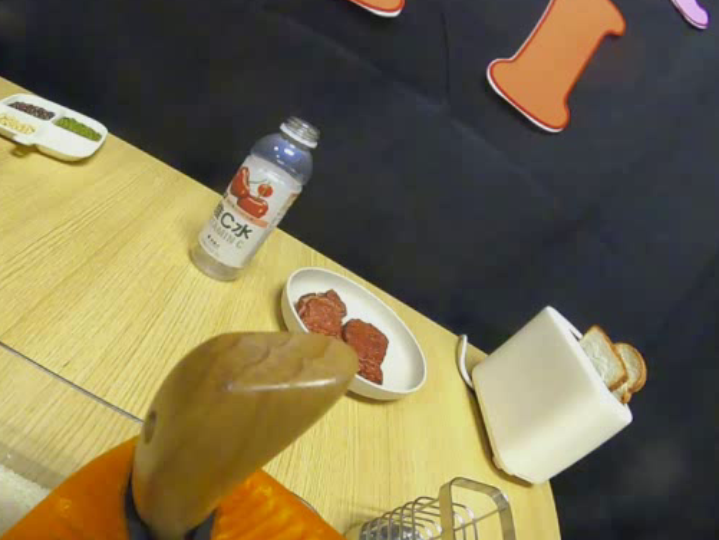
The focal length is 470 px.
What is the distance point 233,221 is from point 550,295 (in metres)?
0.64

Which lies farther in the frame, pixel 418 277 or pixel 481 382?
pixel 418 277

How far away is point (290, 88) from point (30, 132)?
0.37m

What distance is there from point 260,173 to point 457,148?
1.266ft

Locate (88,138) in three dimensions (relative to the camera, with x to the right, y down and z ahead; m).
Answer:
(-0.347, -0.201, 0.511)

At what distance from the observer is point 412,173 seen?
703 mm

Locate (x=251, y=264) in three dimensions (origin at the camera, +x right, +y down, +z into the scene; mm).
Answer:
(-126, -7, 533)

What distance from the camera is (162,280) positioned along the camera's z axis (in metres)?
0.40

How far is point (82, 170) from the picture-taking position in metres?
0.47

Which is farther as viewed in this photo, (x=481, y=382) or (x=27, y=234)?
(x=481, y=382)

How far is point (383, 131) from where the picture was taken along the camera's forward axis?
0.67 meters

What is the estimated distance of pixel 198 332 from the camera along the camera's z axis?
14.80 inches

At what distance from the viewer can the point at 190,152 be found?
26.12 inches

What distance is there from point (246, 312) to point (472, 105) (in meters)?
0.48

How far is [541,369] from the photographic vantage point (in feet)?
1.80

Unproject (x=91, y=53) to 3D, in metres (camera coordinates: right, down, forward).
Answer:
(-0.393, -0.396, 0.565)

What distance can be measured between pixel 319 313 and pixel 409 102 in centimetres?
38.2

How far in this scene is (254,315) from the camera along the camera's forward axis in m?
0.45

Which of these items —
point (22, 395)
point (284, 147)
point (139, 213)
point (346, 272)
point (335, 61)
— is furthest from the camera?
point (346, 272)

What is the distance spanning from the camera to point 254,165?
414 mm

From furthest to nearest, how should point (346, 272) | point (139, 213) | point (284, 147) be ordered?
1. point (346, 272)
2. point (139, 213)
3. point (284, 147)

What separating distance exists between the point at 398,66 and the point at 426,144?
0.445 feet

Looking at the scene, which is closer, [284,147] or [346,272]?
[284,147]
